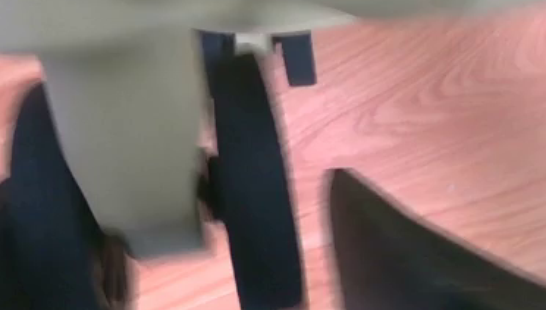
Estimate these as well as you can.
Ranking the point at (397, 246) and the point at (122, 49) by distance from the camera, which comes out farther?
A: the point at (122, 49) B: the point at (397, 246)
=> B: the point at (397, 246)
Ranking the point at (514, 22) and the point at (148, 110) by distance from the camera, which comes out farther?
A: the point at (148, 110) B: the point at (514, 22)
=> B: the point at (514, 22)
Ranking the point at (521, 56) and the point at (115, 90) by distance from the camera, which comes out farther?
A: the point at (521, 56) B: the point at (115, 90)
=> A: the point at (521, 56)
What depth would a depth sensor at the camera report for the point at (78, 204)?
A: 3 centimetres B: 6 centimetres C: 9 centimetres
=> C: 9 centimetres
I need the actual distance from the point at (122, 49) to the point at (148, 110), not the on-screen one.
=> 1 centimetre
